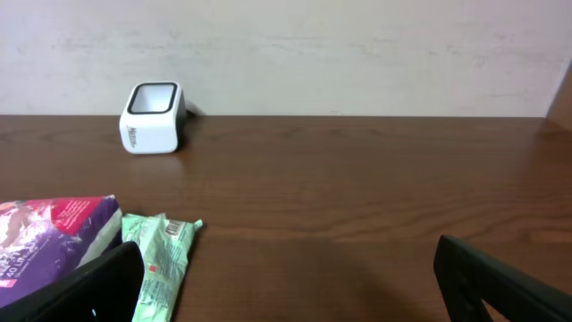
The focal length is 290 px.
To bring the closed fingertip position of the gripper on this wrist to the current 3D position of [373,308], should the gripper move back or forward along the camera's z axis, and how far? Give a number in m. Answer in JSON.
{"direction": "forward", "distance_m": 0.152}

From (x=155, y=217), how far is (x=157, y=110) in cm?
23.5

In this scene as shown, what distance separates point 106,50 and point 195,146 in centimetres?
26.6

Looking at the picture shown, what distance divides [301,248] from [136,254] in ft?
0.761

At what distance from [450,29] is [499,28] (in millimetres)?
87

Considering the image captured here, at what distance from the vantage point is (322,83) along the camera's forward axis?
57.8 cm

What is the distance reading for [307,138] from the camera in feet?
1.708

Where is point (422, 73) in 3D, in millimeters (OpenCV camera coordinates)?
(273, -169, 567)

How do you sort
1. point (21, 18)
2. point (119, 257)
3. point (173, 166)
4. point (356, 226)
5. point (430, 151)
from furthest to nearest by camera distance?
point (21, 18)
point (430, 151)
point (173, 166)
point (356, 226)
point (119, 257)

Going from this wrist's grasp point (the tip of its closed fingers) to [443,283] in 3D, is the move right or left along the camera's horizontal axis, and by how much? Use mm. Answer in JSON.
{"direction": "right", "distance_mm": 51}

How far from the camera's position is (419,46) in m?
0.542

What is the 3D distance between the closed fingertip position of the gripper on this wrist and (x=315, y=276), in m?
0.197

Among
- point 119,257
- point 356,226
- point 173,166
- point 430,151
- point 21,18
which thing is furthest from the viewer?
point 21,18

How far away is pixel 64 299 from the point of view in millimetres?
64

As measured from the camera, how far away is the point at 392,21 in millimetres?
521

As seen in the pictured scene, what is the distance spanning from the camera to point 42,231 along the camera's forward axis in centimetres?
25.0

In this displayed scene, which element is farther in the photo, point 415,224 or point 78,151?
point 78,151

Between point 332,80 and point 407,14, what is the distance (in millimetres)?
172

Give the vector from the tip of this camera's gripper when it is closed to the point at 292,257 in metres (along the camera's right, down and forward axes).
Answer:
(0.010, 0.064, 0.200)

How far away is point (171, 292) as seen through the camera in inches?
9.63

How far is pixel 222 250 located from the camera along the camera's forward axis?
302 millimetres

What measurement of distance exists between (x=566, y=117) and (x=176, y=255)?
2.419 feet

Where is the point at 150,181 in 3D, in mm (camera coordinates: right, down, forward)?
(-188, 30, 409)

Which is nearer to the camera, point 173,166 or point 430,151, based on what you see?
point 173,166

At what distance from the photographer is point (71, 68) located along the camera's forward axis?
565 millimetres

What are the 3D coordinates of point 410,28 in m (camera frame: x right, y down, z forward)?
(0.232, -0.240, 0.526)
